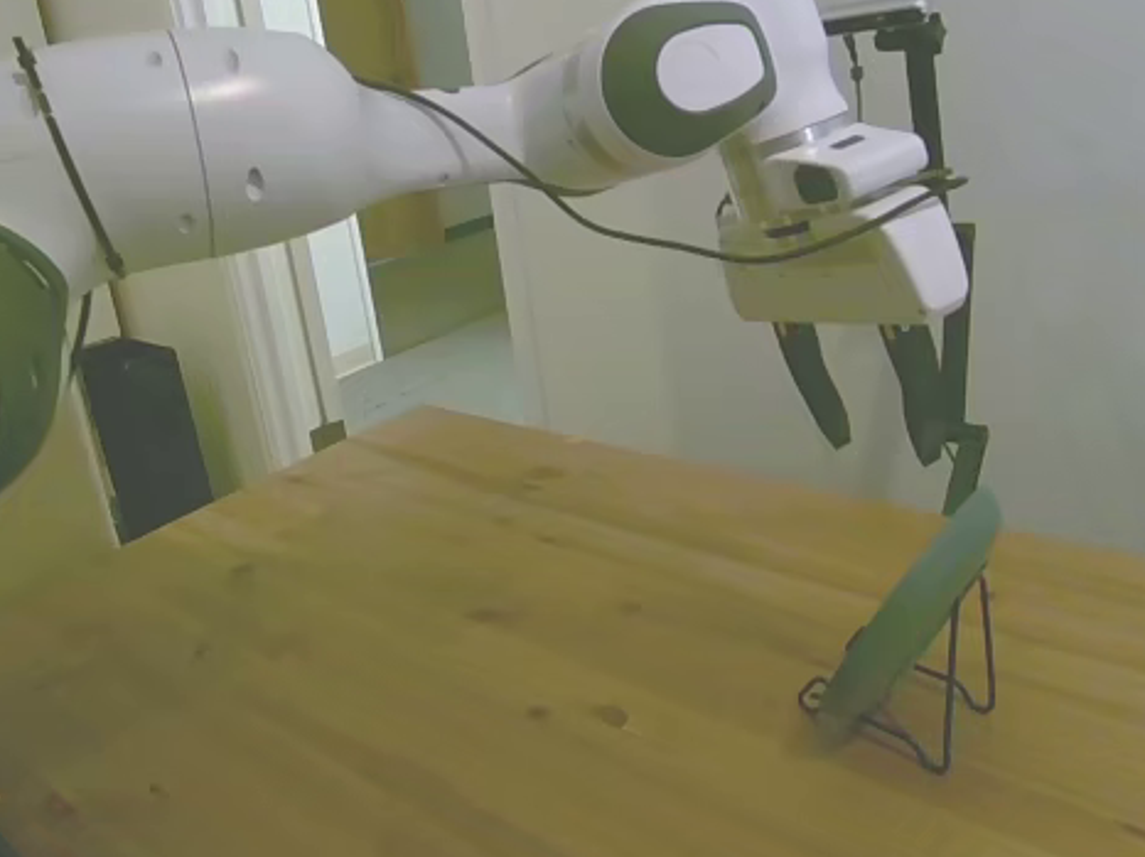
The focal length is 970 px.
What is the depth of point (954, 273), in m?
0.539
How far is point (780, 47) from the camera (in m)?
0.568
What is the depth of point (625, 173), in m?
0.582
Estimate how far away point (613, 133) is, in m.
0.540
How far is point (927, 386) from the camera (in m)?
0.587
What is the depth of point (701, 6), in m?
0.537
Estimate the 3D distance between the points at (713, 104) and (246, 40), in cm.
24.5
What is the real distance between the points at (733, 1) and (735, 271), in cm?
20.8
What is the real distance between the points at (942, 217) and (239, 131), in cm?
37.5
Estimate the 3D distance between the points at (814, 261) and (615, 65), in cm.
18.7
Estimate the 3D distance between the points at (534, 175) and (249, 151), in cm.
23.9
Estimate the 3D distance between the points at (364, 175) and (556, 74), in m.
0.160
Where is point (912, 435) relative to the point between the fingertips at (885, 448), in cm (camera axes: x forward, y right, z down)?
-4.7, 0.1, -1.5
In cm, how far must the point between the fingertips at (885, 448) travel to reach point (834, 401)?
5.0
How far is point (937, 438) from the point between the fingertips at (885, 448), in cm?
5.0
